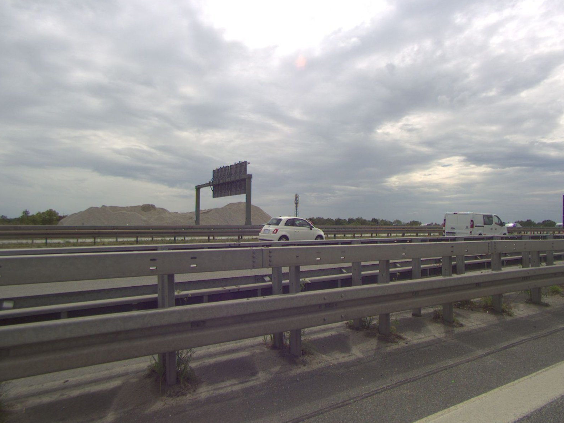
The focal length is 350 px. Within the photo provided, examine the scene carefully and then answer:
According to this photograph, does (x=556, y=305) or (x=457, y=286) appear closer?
(x=457, y=286)

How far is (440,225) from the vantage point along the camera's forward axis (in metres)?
21.3

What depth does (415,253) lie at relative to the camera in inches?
179

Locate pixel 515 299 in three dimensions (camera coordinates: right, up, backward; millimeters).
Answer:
(4361, -1589, -6817)

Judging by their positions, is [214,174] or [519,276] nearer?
[519,276]

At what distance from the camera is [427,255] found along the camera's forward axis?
466cm

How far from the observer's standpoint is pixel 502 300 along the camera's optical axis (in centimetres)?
670

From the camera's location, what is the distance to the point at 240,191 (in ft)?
151

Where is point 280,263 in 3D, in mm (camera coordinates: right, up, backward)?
(-21, -477, -3387)

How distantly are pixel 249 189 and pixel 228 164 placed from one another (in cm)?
696

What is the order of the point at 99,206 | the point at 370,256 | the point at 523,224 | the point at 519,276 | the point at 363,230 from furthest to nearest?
the point at 99,206, the point at 523,224, the point at 363,230, the point at 519,276, the point at 370,256

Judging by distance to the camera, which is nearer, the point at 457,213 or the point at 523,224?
the point at 457,213

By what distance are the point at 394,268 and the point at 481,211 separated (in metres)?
19.7

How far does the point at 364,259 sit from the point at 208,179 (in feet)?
164

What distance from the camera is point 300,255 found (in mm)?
3526

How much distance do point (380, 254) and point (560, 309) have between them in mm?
4247

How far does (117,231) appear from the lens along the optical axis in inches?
671

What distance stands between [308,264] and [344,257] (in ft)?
1.57

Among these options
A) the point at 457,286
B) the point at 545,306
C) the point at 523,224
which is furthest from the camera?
the point at 523,224

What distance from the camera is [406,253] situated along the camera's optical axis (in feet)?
14.6

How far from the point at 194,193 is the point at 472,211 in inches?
1688

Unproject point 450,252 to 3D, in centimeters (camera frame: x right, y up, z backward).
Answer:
(228, -53, -492)

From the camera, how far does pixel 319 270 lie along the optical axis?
5037 millimetres
